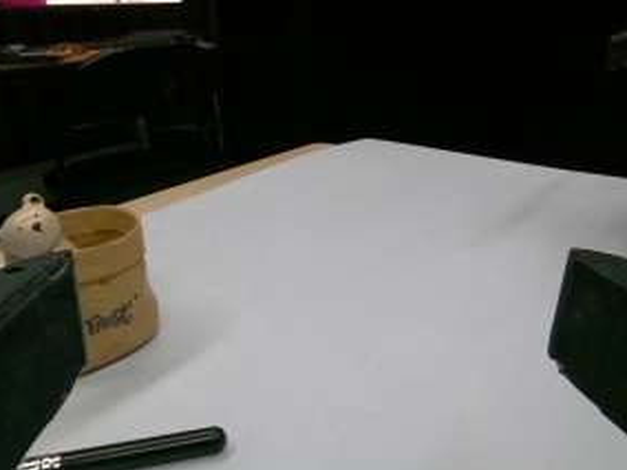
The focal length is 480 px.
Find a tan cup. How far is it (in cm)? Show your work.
Pixel: (100, 228)
Edge pixels: (99, 205), (123, 355)
Size in the image = sqrt((123 - 99)^2 + (355 - 205)^2) = 152 px
Real size: about 9.7 cm
Distance = focal length * real size / size in the image = 480 * 9.7 / 152 = 30.6 cm
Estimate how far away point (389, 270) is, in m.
0.380
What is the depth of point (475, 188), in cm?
54.1
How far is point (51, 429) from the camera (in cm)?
24.4
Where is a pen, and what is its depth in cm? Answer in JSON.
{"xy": [45, 468], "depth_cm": 21.1}
